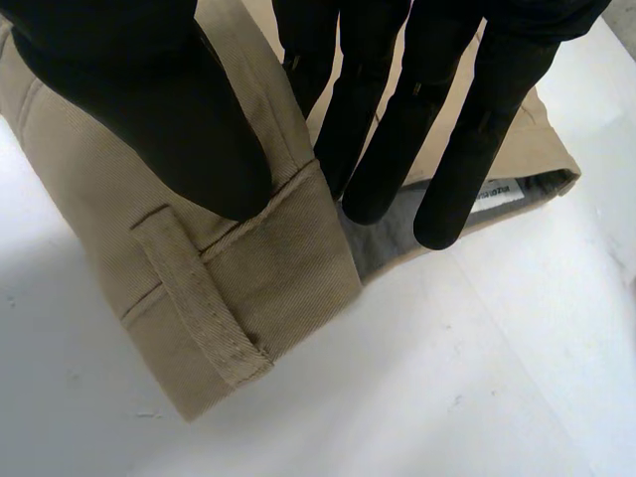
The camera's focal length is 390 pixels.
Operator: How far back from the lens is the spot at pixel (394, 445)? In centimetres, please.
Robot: The camera is 16.0 centimetres from the spot at pixel (394, 445).
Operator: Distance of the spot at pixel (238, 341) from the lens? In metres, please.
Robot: About 0.110 metres from the camera.
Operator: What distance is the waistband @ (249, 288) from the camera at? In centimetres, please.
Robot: The camera is 11.2 centimetres from the waistband @ (249, 288).
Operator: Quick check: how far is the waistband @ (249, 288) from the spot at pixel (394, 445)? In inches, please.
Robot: The distance is about 3.9 inches.
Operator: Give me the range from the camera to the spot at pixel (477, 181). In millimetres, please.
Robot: About 127 millimetres.
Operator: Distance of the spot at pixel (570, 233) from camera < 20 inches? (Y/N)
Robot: Y.
